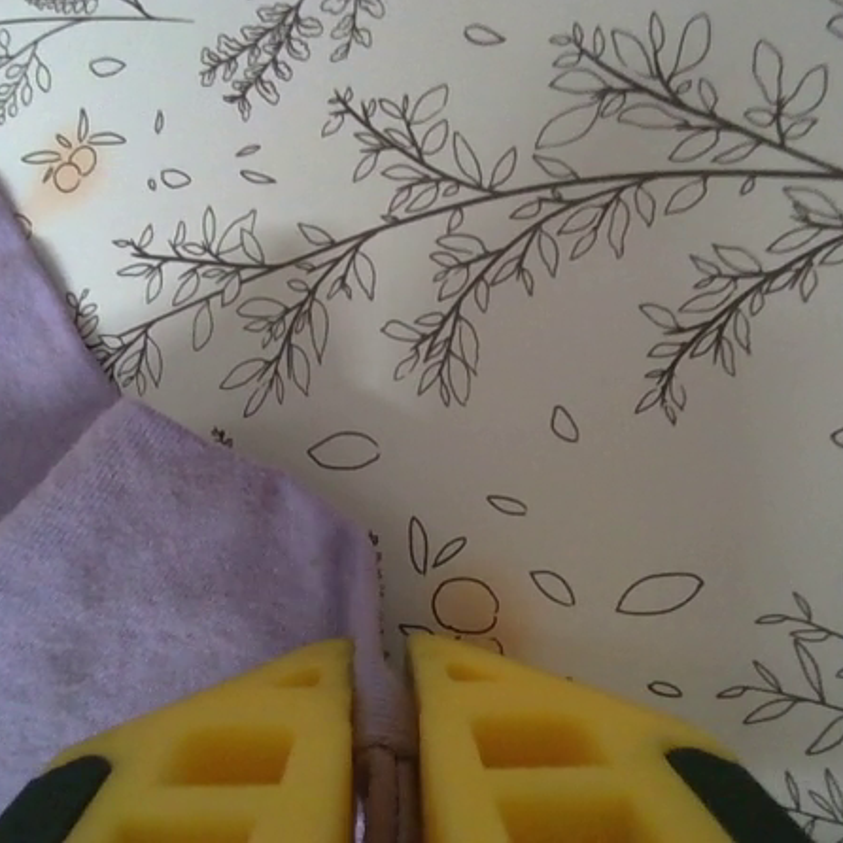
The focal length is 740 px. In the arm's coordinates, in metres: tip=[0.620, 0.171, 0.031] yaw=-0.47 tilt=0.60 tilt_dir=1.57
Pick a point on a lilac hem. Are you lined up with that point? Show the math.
Lilac hem: pixel (199, 560)
Going straight down, the gripper lands at: (383, 669)
Error right in the image ≈ -0.023 m
Error up in the image ≈ 0.014 m
Image right, in the arm's axes = (cos(yaw), sin(yaw)) = (cos(-0.47), sin(-0.47)) = (0.892, -0.453)
Image up, in the arm's axes = (-sin(yaw), cos(yaw)) = (0.453, 0.892)
Move = error right × image right + error up × image up = -0.023 × (0.892, -0.453) + 0.014 × (0.453, 0.892) = (-0.014, 0.023) m
Target = tip + move = (0.620, 0.171) + (-0.014, 0.023) = (0.606, 0.194) m
Distance to move = √((-0.014)² + 0.023²) = 0.027 m
Lined up (within 0.02 m)? 0.027 ≥ 0.02, so no
